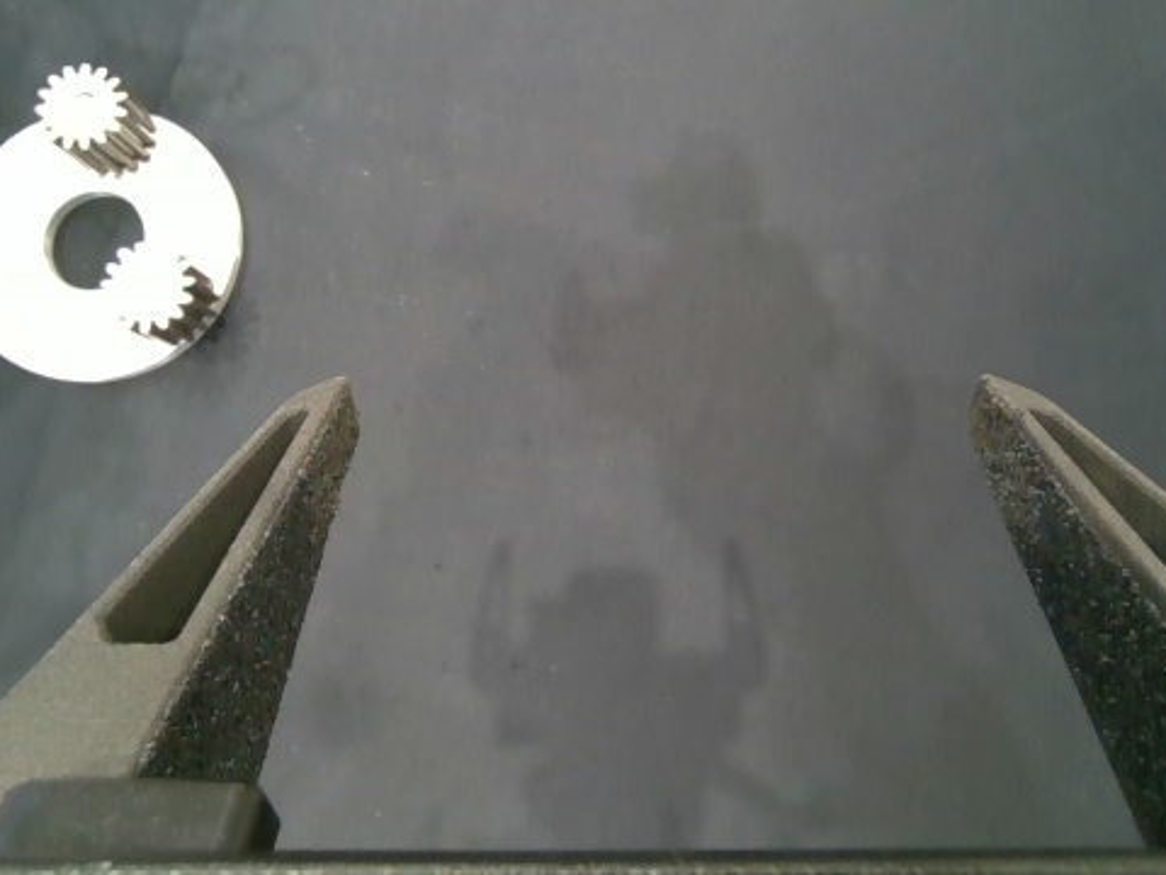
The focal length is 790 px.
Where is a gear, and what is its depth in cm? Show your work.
Pixel: (95, 122)
Endpoints: (64, 147), (125, 94)
Size in pixels = sqrt((125 - 64)^2 + (147 - 94)^2) = 81 px
Actual size ≈ 3.7 cm
Distance from the camera = focal length * actual size / size in pixels = 790 * 3.7 / 81 = 36.1 cm
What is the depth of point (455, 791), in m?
0.352
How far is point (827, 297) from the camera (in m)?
0.382
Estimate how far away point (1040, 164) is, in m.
0.390
